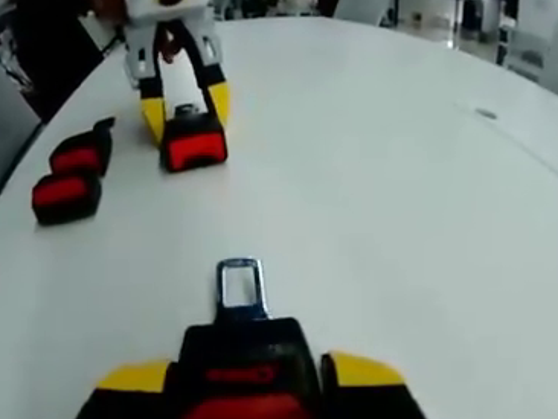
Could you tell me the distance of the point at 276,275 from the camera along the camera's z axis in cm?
16.8

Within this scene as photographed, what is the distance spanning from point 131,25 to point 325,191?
232mm

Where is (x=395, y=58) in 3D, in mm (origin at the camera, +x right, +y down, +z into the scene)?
(274, -340, 644)

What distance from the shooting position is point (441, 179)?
0.802ft

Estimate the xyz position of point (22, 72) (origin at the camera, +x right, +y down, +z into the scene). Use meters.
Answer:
(-0.987, -0.563, 0.883)

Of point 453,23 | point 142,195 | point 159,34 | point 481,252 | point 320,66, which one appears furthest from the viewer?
point 453,23

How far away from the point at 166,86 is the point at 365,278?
44.8 cm

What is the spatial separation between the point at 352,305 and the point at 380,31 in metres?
1.276

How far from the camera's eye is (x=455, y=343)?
130 mm

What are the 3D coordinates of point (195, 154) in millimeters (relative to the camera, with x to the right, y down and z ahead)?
(-64, -43, 243)

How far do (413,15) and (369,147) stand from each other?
6280 millimetres

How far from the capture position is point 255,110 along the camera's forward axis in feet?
1.168

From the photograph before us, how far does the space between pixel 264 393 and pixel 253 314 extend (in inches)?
2.07

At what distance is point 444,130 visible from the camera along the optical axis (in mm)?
327

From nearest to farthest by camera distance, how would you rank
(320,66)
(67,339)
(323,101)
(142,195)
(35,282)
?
(67,339), (35,282), (142,195), (323,101), (320,66)

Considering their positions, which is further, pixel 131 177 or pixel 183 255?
pixel 131 177

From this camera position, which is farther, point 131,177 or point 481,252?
point 131,177

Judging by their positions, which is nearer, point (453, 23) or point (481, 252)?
point (481, 252)

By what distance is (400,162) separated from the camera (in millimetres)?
264

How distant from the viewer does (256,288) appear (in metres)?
0.152

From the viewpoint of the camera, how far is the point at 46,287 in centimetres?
15.2

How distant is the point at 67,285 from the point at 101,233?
0.046m

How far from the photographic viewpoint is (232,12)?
517.5 centimetres
